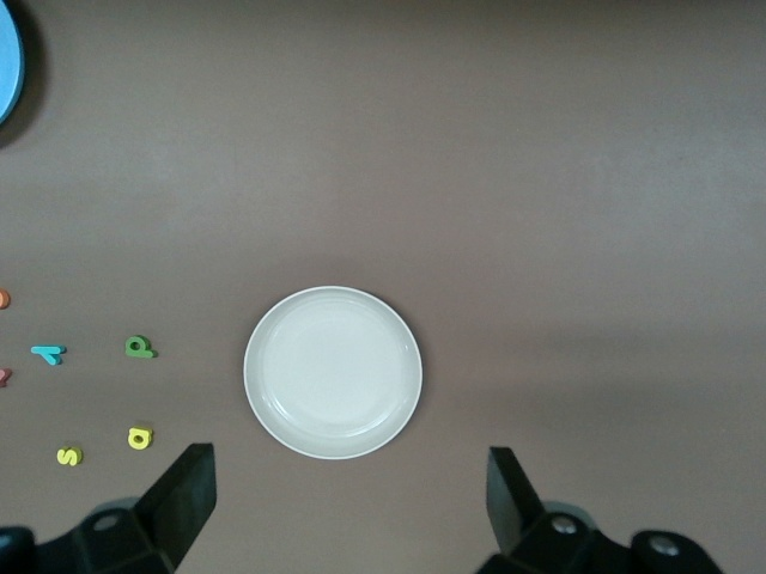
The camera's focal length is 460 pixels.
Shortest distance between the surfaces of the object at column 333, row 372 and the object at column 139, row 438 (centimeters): 13.5
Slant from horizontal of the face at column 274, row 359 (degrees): 14
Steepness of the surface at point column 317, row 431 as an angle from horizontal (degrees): 16
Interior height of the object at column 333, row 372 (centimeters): 1.8
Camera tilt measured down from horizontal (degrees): 84
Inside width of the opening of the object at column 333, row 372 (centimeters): 18.7
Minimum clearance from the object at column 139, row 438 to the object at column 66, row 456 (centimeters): 6.2
